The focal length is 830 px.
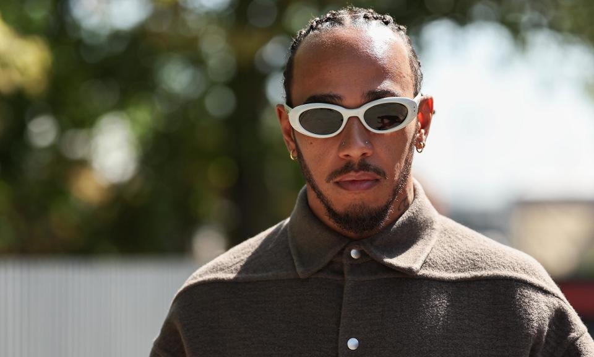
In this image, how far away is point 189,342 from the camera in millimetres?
2521

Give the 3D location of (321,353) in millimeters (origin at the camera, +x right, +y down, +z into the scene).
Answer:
(70, 502, 2387)

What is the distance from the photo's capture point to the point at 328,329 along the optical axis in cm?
242

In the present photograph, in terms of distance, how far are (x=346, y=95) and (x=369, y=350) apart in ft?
2.40

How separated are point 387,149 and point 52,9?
12.6 m

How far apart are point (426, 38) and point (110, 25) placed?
207 inches

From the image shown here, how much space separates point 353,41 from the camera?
97.0 inches

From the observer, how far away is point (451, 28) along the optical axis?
1341cm

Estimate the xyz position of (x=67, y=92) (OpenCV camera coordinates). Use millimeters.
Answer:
(-4052, -1526, 14688)

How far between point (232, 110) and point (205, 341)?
12.8 metres

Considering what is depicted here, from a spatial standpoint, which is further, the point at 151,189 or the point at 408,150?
the point at 151,189

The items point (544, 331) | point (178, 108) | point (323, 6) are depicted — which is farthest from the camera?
point (178, 108)

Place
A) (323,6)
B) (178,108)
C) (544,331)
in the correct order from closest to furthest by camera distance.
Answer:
(544,331) → (323,6) → (178,108)

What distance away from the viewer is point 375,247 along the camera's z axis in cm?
248

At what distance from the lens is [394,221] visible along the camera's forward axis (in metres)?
2.54

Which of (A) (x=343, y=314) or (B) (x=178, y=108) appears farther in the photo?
(B) (x=178, y=108)

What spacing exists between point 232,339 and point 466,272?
72 cm

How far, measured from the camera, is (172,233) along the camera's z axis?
1645 cm

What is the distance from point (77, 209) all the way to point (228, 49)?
14.8 feet

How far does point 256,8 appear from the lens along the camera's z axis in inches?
521

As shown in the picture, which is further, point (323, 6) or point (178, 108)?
point (178, 108)

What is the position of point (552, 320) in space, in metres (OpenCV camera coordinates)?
(0.73, 0.40, 2.36)

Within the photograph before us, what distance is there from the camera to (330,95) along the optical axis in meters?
2.42
